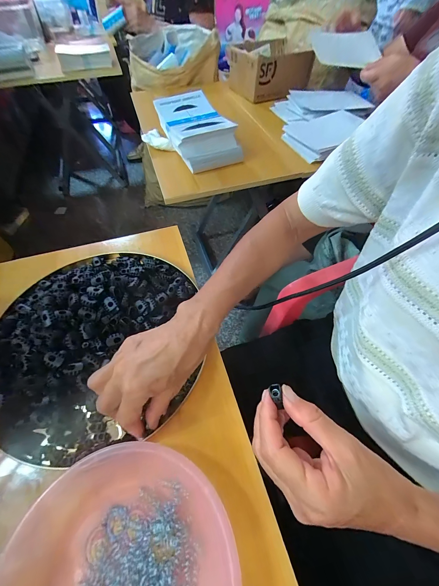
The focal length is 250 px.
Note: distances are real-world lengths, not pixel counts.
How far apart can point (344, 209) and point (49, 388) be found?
389 mm

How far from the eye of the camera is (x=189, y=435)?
283mm

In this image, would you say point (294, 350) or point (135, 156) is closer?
point (294, 350)

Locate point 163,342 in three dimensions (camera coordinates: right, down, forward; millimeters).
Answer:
(-55, 49, 244)

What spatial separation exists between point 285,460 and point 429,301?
0.539ft

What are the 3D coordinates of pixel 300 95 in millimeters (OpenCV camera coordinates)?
(227, -554, 696)

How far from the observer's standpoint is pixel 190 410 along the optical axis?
0.969 feet

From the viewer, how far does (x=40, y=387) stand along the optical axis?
27.6cm

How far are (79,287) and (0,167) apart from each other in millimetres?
1303

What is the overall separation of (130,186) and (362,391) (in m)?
1.530

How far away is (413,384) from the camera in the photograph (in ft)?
0.753

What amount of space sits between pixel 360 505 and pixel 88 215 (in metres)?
1.464

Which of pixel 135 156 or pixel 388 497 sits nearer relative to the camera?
pixel 388 497

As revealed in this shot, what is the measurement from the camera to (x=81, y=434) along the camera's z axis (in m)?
0.280

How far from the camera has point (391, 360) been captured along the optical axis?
0.243m

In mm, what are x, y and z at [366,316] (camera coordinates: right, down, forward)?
(147, 24, 252)

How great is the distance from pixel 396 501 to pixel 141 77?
107.0 centimetres

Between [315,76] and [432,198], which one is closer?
[432,198]

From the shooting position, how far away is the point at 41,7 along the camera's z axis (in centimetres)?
115.7

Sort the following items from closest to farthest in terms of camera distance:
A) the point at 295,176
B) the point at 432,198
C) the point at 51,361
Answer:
the point at 432,198 < the point at 51,361 < the point at 295,176

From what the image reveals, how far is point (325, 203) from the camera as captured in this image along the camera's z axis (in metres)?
0.282

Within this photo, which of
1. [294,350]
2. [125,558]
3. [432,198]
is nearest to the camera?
[432,198]

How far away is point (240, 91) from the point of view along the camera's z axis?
0.819 m
